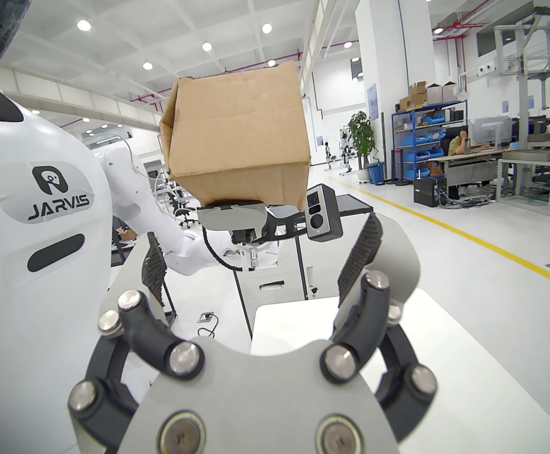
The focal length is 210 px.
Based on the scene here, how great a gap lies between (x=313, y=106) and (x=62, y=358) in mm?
7522

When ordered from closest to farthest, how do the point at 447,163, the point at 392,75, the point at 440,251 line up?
the point at 440,251
the point at 447,163
the point at 392,75

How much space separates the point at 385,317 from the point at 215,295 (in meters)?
2.35

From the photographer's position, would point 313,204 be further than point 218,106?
Yes

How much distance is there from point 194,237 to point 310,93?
24.002ft

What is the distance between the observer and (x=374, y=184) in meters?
5.10

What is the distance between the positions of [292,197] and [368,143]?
5.58 meters

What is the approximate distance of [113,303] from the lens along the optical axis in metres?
0.08

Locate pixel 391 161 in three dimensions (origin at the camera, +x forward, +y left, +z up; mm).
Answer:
(4330, -2732, 1309)

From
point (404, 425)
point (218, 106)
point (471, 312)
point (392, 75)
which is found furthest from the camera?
point (392, 75)

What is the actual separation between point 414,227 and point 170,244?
123.55 inches

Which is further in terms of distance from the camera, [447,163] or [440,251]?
[447,163]

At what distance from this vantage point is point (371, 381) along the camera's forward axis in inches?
17.94

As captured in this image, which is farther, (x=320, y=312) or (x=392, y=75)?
(x=392, y=75)

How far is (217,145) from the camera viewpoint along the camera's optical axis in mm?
116

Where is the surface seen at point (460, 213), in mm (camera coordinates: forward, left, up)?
(2775, -2809, 115)

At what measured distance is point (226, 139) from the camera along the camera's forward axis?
4.58 inches

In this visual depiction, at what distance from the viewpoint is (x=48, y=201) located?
201mm

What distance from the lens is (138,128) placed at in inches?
230.14

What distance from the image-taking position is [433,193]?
3.21 metres

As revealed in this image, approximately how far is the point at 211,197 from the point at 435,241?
9.527ft

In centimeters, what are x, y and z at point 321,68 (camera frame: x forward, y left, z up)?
(605.6, -174.0, 466.5)

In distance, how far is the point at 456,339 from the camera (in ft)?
1.61
